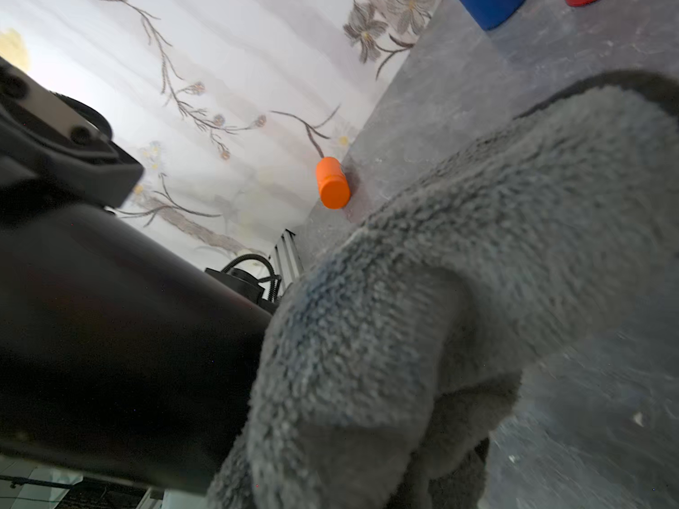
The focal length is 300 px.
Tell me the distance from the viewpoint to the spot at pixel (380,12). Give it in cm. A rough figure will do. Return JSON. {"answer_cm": 59}
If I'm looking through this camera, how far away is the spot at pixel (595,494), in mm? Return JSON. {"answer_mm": 156}
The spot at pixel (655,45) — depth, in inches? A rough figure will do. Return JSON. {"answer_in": 9}
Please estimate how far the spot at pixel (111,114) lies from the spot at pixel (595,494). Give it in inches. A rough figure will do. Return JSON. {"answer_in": 30}
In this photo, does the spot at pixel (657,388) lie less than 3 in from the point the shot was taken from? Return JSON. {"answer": false}
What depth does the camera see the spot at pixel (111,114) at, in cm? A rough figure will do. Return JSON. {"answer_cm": 55}
